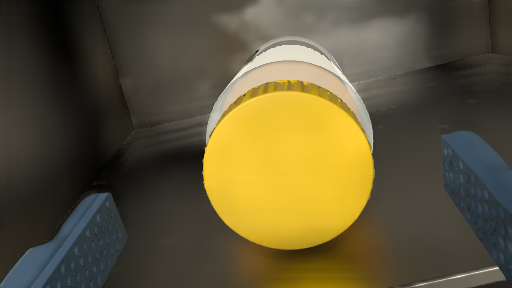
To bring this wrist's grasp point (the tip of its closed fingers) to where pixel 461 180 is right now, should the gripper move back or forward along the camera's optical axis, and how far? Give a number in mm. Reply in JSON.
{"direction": "back", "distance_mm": 26}

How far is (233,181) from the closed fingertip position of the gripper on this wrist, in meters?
0.039

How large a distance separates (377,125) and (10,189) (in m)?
0.266

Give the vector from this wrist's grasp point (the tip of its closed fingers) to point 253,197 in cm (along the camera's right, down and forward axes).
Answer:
(-0.7, 0.7, 3.8)

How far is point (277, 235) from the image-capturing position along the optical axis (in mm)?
194

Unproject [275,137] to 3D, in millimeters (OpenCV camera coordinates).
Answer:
(8, -3, 181)

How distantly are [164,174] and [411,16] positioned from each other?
0.356 m

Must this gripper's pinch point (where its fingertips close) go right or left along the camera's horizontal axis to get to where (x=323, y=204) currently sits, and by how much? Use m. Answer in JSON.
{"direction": "right", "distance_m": 0.023}

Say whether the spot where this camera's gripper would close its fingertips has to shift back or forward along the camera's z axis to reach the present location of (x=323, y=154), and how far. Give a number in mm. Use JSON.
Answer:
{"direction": "forward", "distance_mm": 29}

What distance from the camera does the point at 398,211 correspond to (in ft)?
0.730

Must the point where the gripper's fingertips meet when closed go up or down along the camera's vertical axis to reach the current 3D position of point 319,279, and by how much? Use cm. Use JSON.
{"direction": "down", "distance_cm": 4.0}

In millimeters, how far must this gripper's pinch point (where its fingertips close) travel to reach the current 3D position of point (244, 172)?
36

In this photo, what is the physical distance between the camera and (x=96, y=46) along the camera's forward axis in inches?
18.56

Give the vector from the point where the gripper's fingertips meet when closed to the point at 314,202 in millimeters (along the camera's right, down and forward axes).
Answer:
(19, 9, 36)

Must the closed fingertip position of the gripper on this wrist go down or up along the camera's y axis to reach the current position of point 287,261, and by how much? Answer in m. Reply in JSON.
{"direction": "down", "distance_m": 0.037}

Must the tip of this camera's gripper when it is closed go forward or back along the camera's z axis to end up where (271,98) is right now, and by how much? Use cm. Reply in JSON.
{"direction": "forward", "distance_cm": 2.4}

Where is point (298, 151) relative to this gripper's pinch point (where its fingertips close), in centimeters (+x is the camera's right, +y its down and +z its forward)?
(1.1, -1.3, 3.0)

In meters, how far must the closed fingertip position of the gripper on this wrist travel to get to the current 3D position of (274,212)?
0.041

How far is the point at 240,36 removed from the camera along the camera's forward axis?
0.523 meters

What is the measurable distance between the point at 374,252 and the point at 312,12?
384 millimetres
